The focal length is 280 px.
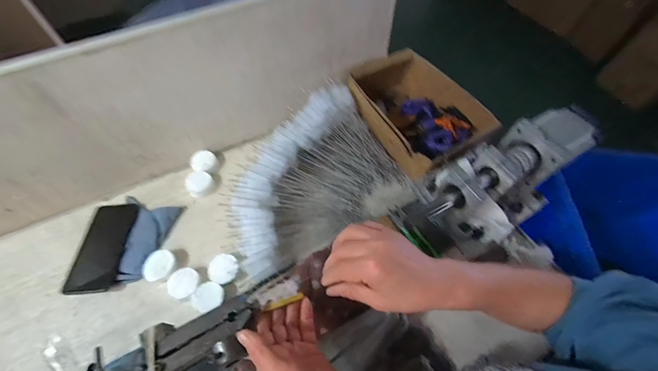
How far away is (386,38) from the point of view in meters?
0.626

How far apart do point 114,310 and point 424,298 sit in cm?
48.5

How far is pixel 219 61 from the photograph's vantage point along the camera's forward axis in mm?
492

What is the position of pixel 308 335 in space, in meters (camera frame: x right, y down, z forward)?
(-0.024, 0.177, 0.336)

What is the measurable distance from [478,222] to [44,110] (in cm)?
67.4

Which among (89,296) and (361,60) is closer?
(89,296)

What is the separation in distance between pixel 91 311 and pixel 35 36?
104.6 centimetres

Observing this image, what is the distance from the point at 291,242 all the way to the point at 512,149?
387 millimetres

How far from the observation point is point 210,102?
1.774 ft

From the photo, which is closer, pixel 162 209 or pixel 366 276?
pixel 366 276

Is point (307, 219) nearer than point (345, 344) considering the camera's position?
No

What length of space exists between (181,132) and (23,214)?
12.17 inches

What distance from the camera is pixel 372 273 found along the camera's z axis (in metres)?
0.273

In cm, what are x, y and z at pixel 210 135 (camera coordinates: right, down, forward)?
(-24.3, -10.2, 58.3)

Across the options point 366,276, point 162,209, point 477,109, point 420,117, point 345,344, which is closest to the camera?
point 366,276

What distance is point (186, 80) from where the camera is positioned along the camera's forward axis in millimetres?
490

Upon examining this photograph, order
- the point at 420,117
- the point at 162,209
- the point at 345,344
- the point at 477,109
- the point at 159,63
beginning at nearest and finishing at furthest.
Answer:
1. the point at 345,344
2. the point at 159,63
3. the point at 162,209
4. the point at 477,109
5. the point at 420,117

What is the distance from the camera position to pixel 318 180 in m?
0.541

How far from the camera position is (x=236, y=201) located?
47.6cm

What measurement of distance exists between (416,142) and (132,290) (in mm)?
604

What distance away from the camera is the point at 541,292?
314mm

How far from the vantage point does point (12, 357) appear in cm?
41.9

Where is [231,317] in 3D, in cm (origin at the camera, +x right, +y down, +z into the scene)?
(-10.6, 14.3, 31.0)
